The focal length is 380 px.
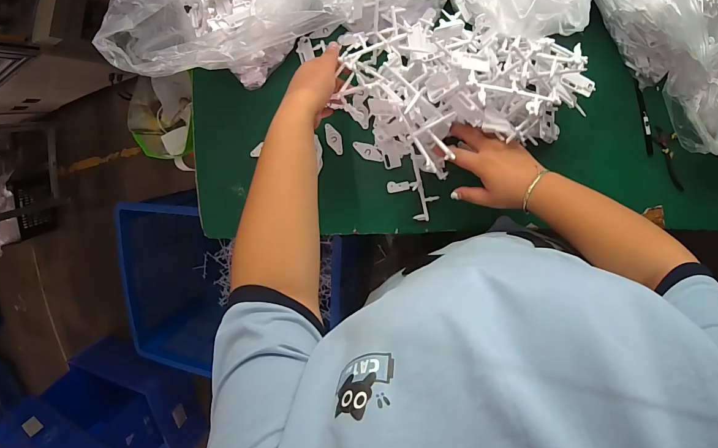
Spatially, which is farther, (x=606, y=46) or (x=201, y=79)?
(x=201, y=79)

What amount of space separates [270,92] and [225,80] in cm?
9.8

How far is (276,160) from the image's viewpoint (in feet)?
1.310

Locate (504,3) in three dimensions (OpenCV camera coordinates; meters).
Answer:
(0.155, -0.253, 0.349)

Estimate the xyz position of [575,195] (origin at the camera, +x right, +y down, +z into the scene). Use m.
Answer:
(0.250, -0.036, 0.387)

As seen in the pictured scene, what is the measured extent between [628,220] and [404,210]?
344 mm

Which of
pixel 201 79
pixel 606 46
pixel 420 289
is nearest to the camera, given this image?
pixel 420 289

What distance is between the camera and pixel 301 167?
0.408m

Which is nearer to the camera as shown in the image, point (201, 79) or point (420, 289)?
point (420, 289)

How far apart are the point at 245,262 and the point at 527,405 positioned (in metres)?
0.287

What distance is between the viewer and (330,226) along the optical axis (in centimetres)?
64.1

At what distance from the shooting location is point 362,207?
2.021 ft

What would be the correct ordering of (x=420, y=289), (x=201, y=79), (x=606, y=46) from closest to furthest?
1. (x=420, y=289)
2. (x=606, y=46)
3. (x=201, y=79)

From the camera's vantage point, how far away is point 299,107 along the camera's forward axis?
0.411 metres

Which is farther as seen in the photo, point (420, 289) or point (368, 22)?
point (368, 22)

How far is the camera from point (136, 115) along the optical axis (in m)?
0.779

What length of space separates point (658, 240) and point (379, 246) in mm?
1070

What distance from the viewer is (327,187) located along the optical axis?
63.0 centimetres

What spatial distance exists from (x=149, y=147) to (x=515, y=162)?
786 millimetres

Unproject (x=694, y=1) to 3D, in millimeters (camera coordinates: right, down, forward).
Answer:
(390, -281, 253)

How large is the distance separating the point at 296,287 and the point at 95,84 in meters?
1.740

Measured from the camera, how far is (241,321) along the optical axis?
0.321 m

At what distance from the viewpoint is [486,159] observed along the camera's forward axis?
464 millimetres
